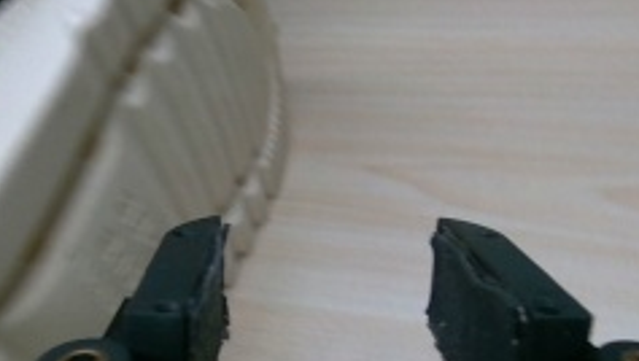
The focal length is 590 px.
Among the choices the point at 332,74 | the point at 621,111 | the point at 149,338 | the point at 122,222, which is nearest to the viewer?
the point at 149,338

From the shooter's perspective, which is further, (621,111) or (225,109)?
(621,111)

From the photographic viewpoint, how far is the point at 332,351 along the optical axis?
180 millimetres

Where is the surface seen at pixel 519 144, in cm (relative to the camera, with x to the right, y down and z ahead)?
(7.9, -1.4, 24.2)

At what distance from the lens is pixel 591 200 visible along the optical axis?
21.8cm

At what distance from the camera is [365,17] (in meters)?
0.325

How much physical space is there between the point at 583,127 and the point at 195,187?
0.162 meters

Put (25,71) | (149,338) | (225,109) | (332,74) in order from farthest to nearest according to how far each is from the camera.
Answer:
(332,74)
(225,109)
(25,71)
(149,338)

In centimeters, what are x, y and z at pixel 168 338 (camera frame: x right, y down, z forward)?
(-1.9, 2.0, 7.0)

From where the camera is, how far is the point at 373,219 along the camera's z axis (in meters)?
0.218

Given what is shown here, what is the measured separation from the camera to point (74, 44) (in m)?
0.123

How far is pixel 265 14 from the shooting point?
0.739 feet

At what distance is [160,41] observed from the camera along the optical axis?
154mm

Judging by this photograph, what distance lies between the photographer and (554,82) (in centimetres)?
27.1

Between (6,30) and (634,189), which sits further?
(634,189)

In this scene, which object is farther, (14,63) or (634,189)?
(634,189)

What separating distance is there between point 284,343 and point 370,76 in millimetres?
147

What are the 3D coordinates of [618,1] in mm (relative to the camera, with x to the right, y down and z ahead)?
(151, -90, 315)

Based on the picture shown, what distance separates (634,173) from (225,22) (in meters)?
0.159

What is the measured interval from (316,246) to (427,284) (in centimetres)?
4.1

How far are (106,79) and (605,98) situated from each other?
21.1 cm

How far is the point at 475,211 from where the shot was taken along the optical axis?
0.218m

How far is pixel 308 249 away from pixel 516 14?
0.183 metres
